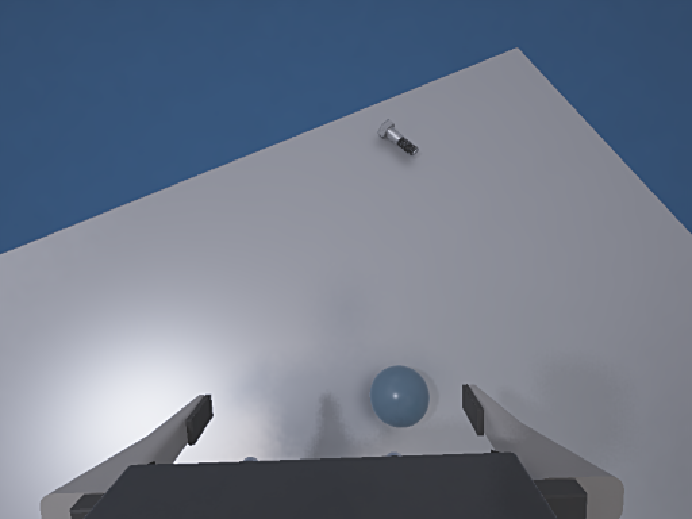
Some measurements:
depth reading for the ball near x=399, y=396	241 mm
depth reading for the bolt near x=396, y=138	351 mm
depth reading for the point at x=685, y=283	346 mm
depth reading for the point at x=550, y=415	288 mm
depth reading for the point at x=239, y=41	1228 mm
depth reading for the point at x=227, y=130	1099 mm
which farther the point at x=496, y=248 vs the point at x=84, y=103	The point at x=84, y=103
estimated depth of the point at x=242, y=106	1136 mm
